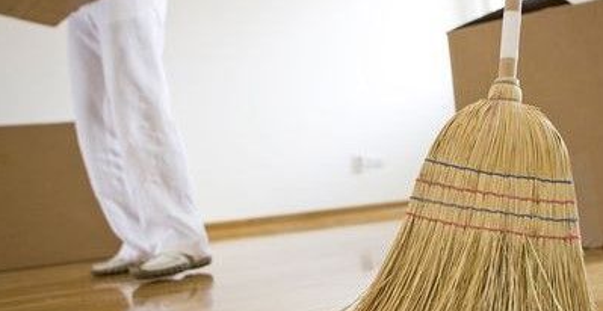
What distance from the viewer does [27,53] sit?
9.87 feet

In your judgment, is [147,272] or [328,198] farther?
[328,198]

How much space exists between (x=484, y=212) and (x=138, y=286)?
1.03m

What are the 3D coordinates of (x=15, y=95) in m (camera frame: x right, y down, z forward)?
(-1.22, -0.26, 2.98)

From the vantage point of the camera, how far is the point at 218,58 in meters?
3.27

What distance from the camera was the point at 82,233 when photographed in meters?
2.57

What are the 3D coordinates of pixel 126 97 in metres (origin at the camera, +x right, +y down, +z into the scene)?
(-0.37, -0.12, 1.46)

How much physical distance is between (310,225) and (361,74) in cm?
87

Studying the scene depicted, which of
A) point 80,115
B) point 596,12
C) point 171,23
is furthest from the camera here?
point 171,23

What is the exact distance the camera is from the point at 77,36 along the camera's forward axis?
165cm

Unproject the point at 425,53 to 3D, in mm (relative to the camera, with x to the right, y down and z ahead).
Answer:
(684, -563, 3650)

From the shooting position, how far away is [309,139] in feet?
11.1

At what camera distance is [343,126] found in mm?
3434

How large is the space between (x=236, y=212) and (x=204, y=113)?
0.49m

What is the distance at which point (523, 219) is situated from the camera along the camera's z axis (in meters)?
0.61

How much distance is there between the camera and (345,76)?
3.49 m

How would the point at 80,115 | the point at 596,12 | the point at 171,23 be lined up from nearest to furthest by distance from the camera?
the point at 596,12
the point at 80,115
the point at 171,23

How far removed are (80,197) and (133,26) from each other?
1.29 metres

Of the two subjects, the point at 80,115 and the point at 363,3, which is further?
the point at 363,3

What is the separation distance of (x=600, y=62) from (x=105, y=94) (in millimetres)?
1153

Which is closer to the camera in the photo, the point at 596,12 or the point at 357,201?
the point at 596,12

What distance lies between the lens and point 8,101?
2.97m

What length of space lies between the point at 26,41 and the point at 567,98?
2.44 metres
